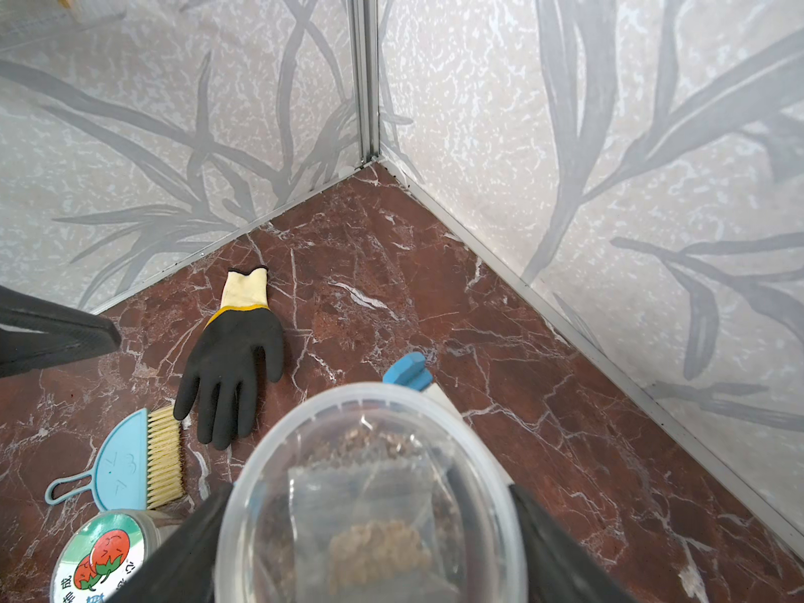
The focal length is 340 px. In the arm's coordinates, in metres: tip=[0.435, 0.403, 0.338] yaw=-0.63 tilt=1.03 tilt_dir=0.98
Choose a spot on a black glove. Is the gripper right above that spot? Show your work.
Black glove: at (242, 329)
Spot straight below the gripper: (387, 525)
Gap right in the picture ≈ -0.194 m
Gap up in the picture ≈ 0.214 m
Picture right, in the arm's axes = (cos(yaw), sin(yaw)) = (cos(-0.63), sin(-0.63)) = (0.808, -0.589)
Picture up, in the arm's axes = (-sin(yaw), cos(yaw)) = (0.589, 0.808)
Move = gap right × picture right + gap up × picture up = -0.194 × (0.808, -0.589) + 0.214 × (0.589, 0.808) = (-0.031, 0.287) m
Goal = tip + move = (0.435, 0.403) + (-0.031, 0.287) = (0.404, 0.690) m
Distance to move = √((-0.031)² + 0.287²) = 0.289 m
Lined up (within 0.02 m)? 0.289 ≥ 0.02, so no
